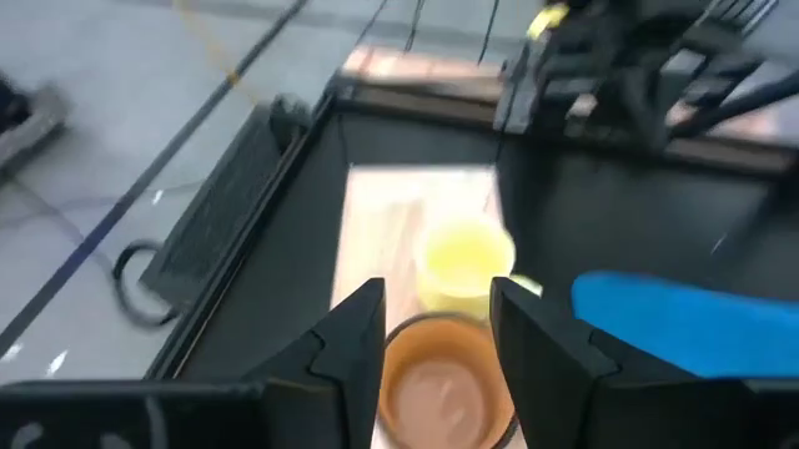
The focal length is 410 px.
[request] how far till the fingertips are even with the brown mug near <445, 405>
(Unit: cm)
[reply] Approximately 15 centimeters
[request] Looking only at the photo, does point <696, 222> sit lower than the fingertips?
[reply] No
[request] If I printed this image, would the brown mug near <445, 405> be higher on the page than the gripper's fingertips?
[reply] No
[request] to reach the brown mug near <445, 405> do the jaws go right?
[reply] Yes
